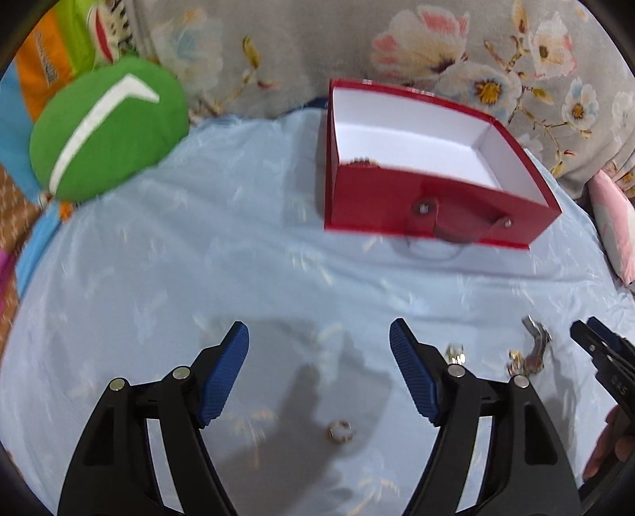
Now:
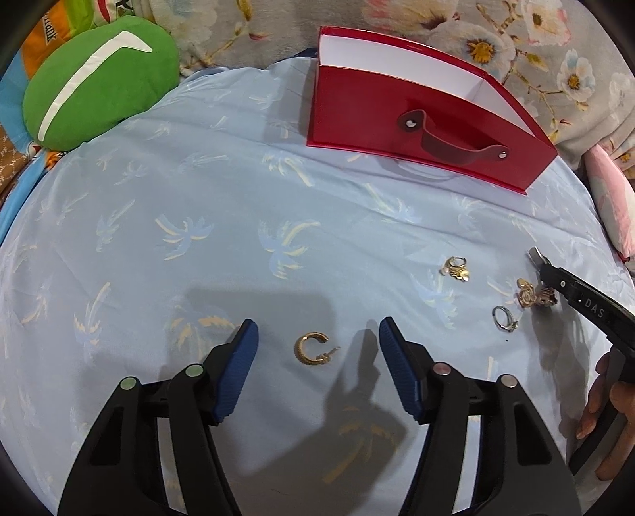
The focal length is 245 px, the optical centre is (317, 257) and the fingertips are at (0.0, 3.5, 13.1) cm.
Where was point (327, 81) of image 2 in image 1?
[346, 177]
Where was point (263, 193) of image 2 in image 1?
[290, 295]
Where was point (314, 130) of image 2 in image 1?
[332, 215]
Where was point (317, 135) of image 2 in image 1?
[334, 219]
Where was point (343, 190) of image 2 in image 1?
[361, 288]
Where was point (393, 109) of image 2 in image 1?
[407, 197]
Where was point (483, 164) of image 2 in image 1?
[488, 232]
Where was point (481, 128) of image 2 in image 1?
[488, 202]
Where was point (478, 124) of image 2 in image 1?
[486, 199]
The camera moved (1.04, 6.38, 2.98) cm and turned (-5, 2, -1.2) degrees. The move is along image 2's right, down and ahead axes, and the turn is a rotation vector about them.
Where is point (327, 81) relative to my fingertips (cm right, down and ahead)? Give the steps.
Match in image 1: (346, 177)
Lens distortion: too large to triangulate
Depth ≈ 17.3 cm
Right of the camera ≈ 0.9 cm
Down from the camera ≈ -15.3 cm
From the fingertips = (right, down, depth) - fingertips = (0.9, -15.3, 17.3) - (0.0, 3.5, 13.1) = (0.9, -18.8, 4.2) cm
Between the fingers? no
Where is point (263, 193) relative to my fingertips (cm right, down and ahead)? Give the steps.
Match in image 1: (290, 295)
Lens distortion: small
Without the rotation = (290, 295) rotated by (5, -2, 1.2) degrees = (281, 273)
Disparity in y = 273 - 193 = 80 px
Pixels from centre = 273 - 257 = 16 px
Depth = (focal length * move down - pixels from centre * move ahead) / disparity = (245 * 6.38 - 16 * 2.98) / 80 = (1563.1 - 47.68) / 80 = 1515.42 / 80 = 18.9 cm
Right of the camera ≈ -4.3 cm
Down from the camera ≈ -5.2 cm
From the fingertips = (right, down, depth) - fingertips = (-4.3, -5.2, 18.9) - (0.0, 3.5, 13.1) = (-4.3, -8.7, 5.8) cm
Between the fingers? no
